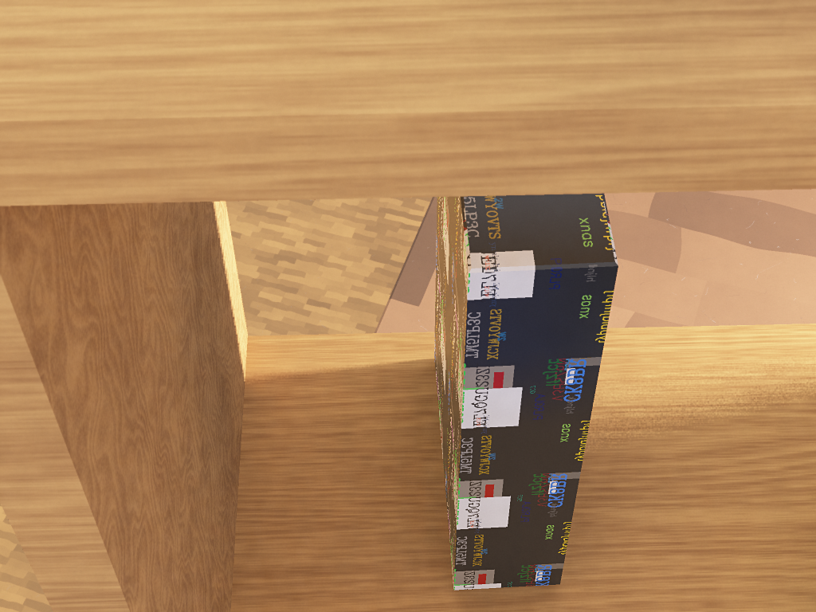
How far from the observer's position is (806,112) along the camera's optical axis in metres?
0.19

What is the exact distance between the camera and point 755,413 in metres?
0.53

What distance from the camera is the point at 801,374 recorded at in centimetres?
54.2

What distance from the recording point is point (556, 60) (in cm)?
19.1

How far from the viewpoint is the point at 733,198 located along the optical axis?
1.05 metres

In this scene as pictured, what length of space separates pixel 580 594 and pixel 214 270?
173mm

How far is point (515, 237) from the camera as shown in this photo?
349 mm

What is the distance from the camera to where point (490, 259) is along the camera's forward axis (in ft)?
1.13

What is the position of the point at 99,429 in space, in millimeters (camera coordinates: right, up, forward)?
(-63, -25, 275)

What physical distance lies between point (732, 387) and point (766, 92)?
36.6 cm

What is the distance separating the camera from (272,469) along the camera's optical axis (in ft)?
1.69

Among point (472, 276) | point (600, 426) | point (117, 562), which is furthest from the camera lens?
point (600, 426)

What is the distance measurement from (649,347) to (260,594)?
18.6 cm

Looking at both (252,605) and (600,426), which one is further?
(600,426)

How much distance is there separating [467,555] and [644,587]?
7.0cm

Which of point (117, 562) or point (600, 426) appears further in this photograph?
point (600, 426)

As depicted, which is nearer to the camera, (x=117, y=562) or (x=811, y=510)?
(x=117, y=562)

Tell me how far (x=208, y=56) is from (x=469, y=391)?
8.18 inches

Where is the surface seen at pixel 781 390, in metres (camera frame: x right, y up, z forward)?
(0.148, -0.033, 0.537)

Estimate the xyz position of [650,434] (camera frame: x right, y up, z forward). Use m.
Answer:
(0.094, -0.050, 0.525)

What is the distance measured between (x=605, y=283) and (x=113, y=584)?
0.14 m

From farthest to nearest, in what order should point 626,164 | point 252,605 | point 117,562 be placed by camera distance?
1. point 252,605
2. point 117,562
3. point 626,164

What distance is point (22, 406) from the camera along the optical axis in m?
0.24
